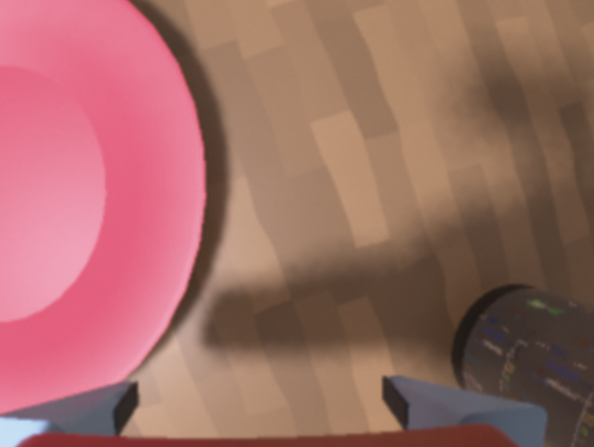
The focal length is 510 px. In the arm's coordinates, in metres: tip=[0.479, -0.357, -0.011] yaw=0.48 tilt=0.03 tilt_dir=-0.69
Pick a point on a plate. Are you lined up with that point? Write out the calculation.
Plate: at (7, 191)
Going straight down, the gripper lands at: (258, 346)
Error right in the picture: about -0.113 m
Error up in the picture: about 0.073 m
Picture right, in the arm's axes = (cos(yaw), sin(yaw)) = (cos(0.48), sin(0.48)) = (0.887, 0.462)
Picture up, in the arm's axes = (-sin(yaw), cos(yaw)) = (-0.462, 0.887)
Move = error right * picture right + error up * picture up = -0.113 * (0.887, 0.462) + 0.073 * (-0.462, 0.887) = (-0.134, 0.013) m
Target = tip + move = (0.479, -0.357) + (-0.134, 0.013) = (0.345, -0.344) m
Length of the move = sqrt((-0.134)^2 + 0.013^2) = 0.135 m
Lined up (within 0.02 m)? 0.135 >= 0.02, so no
